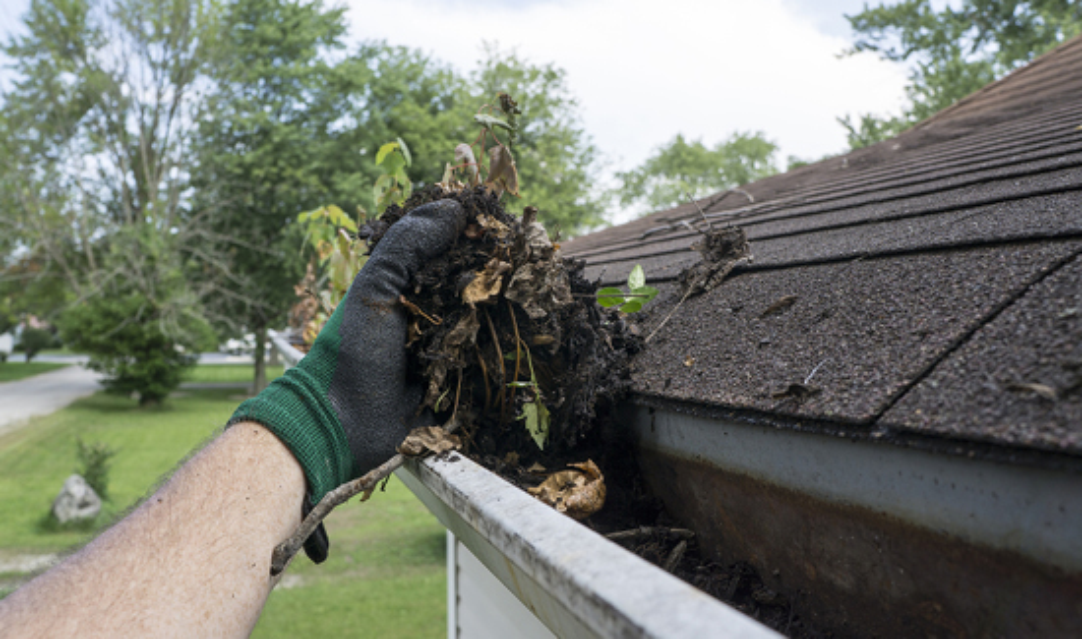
(1) Not the pixel distance, the real one: how far is the clump of leaf debris @ (510, 333) from the work glove @ (359, 366), in inches? Just the number.
Solution: 3.0
(2) How far from the camera would you say the twig @ (335, 502) is, in inches? Just the number.
Solution: 14.1
(3) From where this photo was taken, how far away is pixel (602, 384), in inches? Just the number.
Solution: 14.6
(4) Measure the twig @ (335, 502) to the green glove cuff @ (307, 415), straight line. (Unit: inches) Just the number.
Solution: 1.8
(5) How far does the green glove cuff lie from the point of view of this shot, in inches? Just the number.
Solution: 14.8
(6) How far back from the lens is the clump of leaf debris @ (510, 333), in inches? Just the number.
Solution: 14.9
(7) Can you tell how far the work glove is from the camera, in inches? Just the number.
Solution: 15.0
